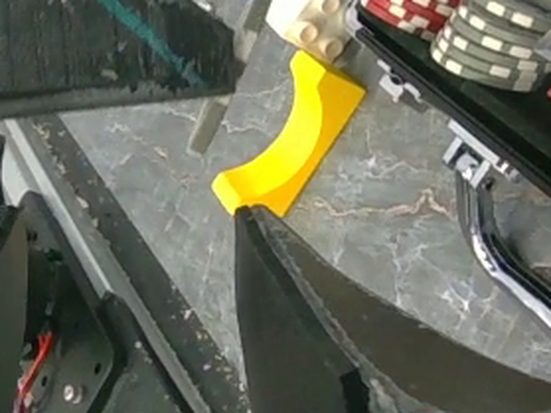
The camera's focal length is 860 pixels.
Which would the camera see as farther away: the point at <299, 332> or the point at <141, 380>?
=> The point at <141, 380>.
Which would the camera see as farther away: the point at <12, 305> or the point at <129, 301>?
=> The point at <129, 301>.
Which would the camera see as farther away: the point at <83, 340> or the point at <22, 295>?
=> The point at <83, 340>.
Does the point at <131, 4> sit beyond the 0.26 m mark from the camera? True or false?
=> False.
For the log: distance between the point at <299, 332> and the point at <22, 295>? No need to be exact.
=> 0.06 m.
